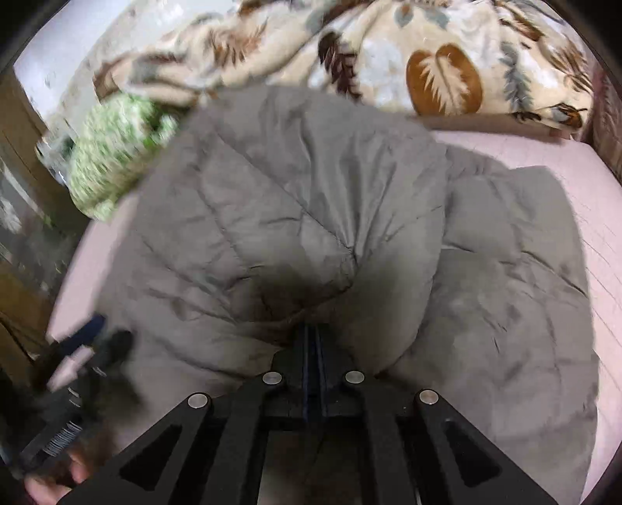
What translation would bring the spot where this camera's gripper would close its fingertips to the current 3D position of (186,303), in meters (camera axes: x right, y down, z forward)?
(-0.075, -0.014, 0.003)

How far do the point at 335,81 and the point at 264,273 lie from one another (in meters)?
0.301

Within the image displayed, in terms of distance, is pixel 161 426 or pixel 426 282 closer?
pixel 161 426

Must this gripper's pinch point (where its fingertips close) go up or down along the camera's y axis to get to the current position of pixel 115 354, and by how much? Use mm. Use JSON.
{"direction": "down", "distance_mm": 24}

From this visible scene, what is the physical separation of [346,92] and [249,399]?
0.362 m

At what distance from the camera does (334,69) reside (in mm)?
243

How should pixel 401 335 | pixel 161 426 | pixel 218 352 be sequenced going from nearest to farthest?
pixel 161 426 < pixel 401 335 < pixel 218 352

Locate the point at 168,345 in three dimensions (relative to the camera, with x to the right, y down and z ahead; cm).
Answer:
(-8.7, 4.9, 12.6)

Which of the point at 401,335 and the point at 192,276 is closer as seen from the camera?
the point at 401,335

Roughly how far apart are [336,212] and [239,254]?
5.9cm

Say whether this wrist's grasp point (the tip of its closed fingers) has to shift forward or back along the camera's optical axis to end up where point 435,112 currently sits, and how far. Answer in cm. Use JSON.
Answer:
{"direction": "forward", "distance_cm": 11.2}

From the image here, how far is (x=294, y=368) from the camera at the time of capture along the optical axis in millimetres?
83

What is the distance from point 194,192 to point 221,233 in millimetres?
42

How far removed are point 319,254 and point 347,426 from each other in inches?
3.27

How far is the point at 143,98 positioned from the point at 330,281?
444mm

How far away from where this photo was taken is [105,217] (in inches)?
18.21

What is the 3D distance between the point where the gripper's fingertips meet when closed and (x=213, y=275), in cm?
6.4

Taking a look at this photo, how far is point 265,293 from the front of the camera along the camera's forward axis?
0.416 ft

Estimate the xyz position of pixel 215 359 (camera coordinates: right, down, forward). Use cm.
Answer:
(-5.0, 5.0, 11.6)

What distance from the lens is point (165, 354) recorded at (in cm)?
12.7

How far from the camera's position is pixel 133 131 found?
0.896ft

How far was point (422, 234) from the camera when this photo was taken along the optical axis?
0.355 feet

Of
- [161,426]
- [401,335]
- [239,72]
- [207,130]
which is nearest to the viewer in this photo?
[161,426]

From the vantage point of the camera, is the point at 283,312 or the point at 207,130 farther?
the point at 207,130

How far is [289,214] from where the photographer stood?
0.433ft

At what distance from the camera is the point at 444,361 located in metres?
0.085

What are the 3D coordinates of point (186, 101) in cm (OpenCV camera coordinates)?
(-19.2, -26.4, 27.5)
